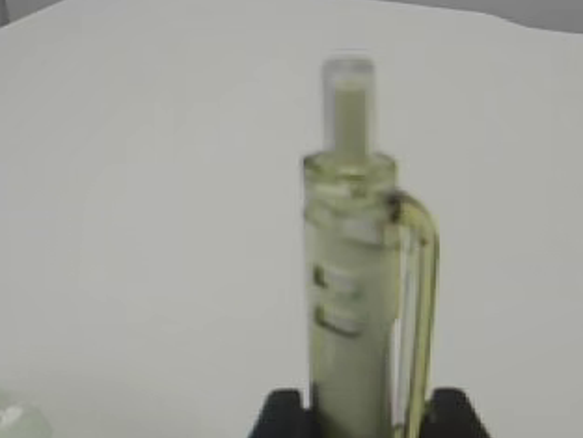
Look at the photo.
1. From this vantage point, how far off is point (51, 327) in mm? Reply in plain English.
I'd estimate 470 mm.
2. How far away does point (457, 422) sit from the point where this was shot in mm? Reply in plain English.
Close to 104 mm.
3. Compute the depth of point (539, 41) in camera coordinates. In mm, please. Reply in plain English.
About 778 mm from the camera.
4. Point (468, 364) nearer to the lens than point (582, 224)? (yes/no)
Yes.
